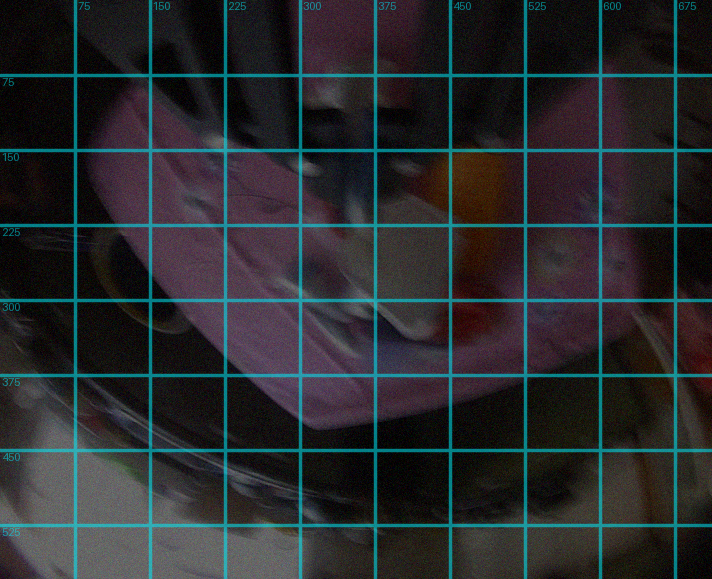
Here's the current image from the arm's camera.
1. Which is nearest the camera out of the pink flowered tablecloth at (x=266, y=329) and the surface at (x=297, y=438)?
The pink flowered tablecloth at (x=266, y=329).
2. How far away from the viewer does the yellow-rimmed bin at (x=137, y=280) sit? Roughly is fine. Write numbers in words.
Four hundred forty-one millimetres.
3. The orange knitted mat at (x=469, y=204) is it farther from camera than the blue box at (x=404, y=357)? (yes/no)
No.
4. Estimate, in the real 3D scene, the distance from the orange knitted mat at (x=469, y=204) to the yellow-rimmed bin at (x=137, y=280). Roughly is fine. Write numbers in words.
Six hundred ten millimetres.
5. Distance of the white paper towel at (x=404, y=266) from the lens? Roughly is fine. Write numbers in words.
One hundred fourteen millimetres.
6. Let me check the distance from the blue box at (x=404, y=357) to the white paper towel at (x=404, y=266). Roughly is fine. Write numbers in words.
One hundred forty-eight millimetres.
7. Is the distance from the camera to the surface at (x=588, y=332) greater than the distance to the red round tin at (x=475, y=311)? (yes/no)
Yes.
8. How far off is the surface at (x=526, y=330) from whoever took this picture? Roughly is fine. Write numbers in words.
Three hundred twenty-four millimetres.
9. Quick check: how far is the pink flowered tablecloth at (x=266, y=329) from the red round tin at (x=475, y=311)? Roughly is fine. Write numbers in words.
Two hundred fifty-seven millimetres.
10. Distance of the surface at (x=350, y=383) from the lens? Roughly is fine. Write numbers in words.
Four hundred ten millimetres.
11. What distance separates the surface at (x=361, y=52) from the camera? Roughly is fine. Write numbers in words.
One hundred fifty-two millimetres.
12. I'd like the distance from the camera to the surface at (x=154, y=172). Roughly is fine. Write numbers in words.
Two hundred ten millimetres.
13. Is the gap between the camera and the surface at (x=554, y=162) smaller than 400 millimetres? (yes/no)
Yes.
